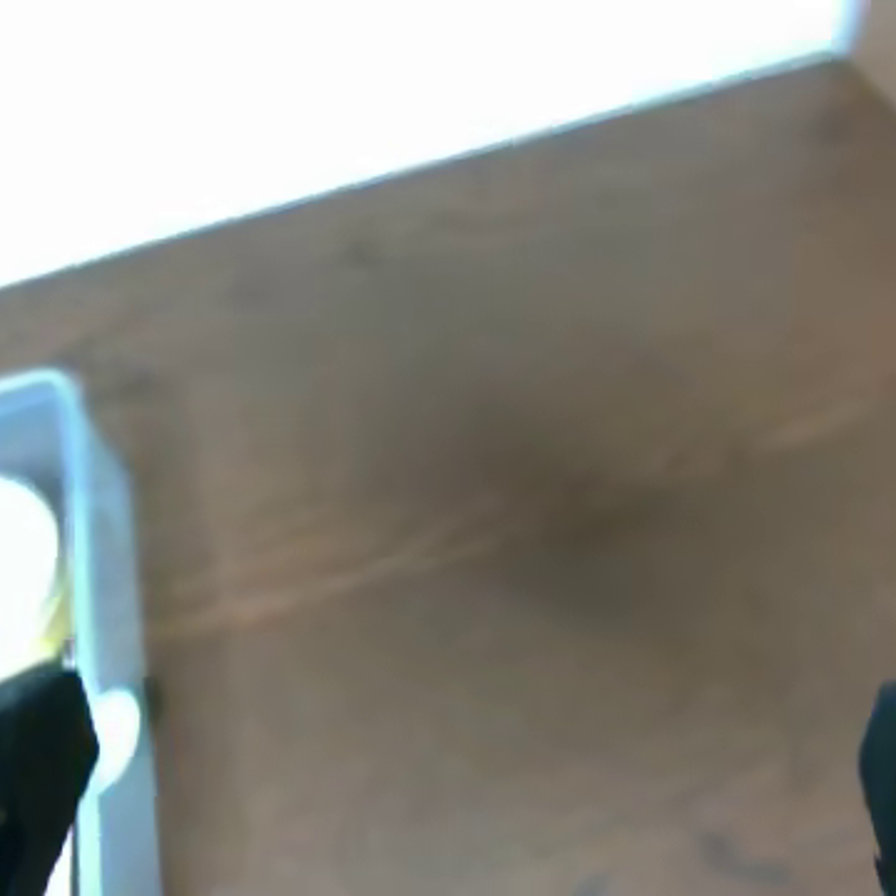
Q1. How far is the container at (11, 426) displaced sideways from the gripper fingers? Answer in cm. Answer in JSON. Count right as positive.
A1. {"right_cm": -26.0}

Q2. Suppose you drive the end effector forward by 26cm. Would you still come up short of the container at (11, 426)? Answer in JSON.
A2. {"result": true}

